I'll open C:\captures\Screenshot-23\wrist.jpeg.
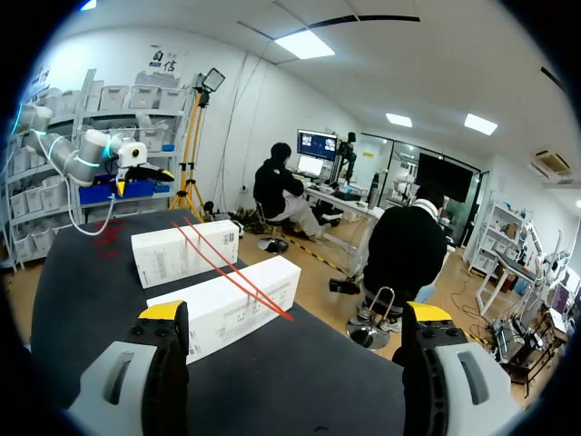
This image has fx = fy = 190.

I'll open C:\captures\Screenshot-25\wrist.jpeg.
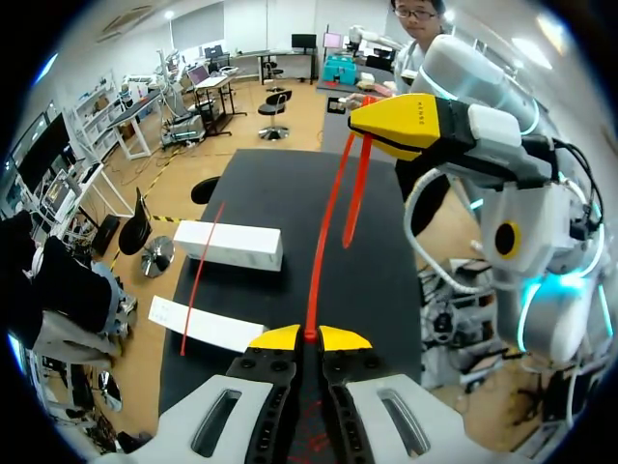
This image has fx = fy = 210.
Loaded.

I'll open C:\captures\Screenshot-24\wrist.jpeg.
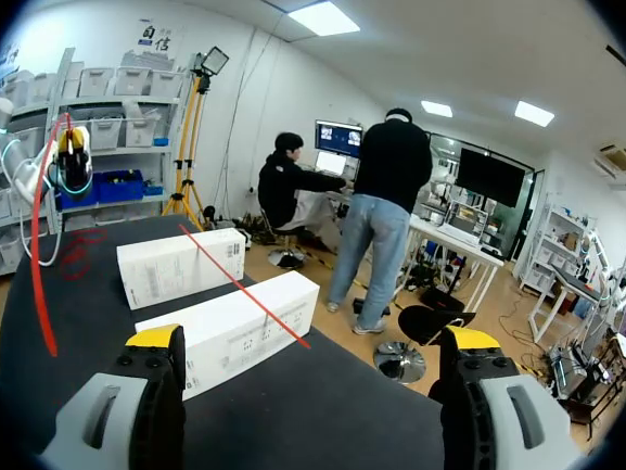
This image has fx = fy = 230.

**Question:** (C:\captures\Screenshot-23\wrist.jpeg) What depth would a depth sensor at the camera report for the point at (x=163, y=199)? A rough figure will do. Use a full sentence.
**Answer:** The camera is separated from the point at (x=163, y=199) by 2.0m.

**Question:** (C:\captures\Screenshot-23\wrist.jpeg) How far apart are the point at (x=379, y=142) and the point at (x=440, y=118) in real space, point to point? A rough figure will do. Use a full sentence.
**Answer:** distance from the point at (x=379, y=142) to the point at (x=440, y=118) is roughly 2.7m

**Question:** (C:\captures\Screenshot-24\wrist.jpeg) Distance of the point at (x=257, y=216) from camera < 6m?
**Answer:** Yes

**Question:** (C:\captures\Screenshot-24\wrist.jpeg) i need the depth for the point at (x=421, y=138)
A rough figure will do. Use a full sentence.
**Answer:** Looking through the camera, the point at (x=421, y=138) is about 1.1m away.

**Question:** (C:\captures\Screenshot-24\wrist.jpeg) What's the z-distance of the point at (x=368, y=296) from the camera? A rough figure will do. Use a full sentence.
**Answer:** The picture puts the point at (x=368, y=296) at a depth of 1.4m.

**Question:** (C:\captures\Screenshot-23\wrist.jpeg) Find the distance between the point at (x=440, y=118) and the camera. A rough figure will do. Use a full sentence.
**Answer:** The point at (x=440, y=118) has a depth from the camera of 2.4m.

